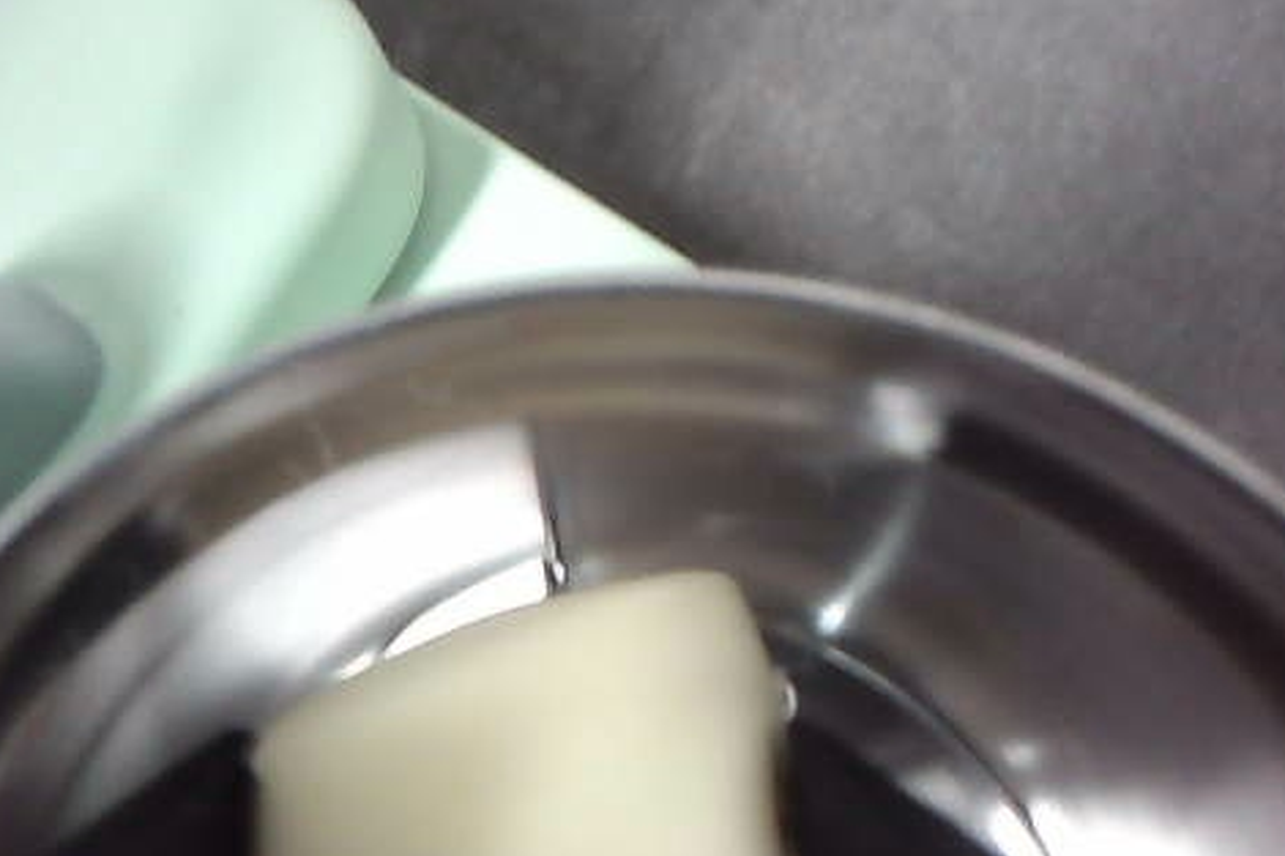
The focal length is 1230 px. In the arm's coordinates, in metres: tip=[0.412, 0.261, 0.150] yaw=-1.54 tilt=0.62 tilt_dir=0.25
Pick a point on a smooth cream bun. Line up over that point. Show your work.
Smooth cream bun: at (512, 819)
Going straight down, the gripper lands at: (526, 768)
Error right in the image ≈ 0.001 m
Error up in the image ≈ -0.004 m
Image right, in the arm's axes = (cos(yaw), sin(yaw)) = (cos(-1.54), sin(-1.54)) = (0.031, -1.000)
Image up, in the arm's axes = (-sin(yaw), cos(yaw)) = (1.000, 0.031)
Move = error right * image right + error up * image up = 0.001 * (0.031, -1.000) + (-0.004) * (1.000, 0.031) = (-0.004, -0.001) m
Target = tip + move = (0.412, 0.261) + (-0.004, -0.001) = (0.408, 0.260) m
Length of the move = sqrt((-0.004)^2 + (-0.001)^2) = 0.004 m
Lined up before the move (within 0.02 m)? 0.004 < 0.02, so yes
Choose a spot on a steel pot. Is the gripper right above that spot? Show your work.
Steel pot: at (1067, 616)
Going straight down, the gripper lands at: (526, 768)
Error right in the image ≈ 0.048 m
Error up in the image ≈ 0.014 m
Image right, in the arm's axes = (cos(yaw), sin(yaw)) = (cos(-1.54), sin(-1.54)) = (0.031, -1.000)
Image up, in the arm's axes = (-sin(yaw), cos(yaw)) = (1.000, 0.031)
Move = error right * image right + error up * image up = 0.048 * (0.031, -1.000) + 0.014 * (1.000, 0.031) = (0.015, -0.048) m
Target = tip + move = (0.412, 0.261) + (0.015, -0.048) = (0.427, 0.213) m
Length of the move = sqrt(0.015^2 + (-0.048)^2) = 0.050 m
Lined up (within 0.02 m)? 0.050 >= 0.02, so no
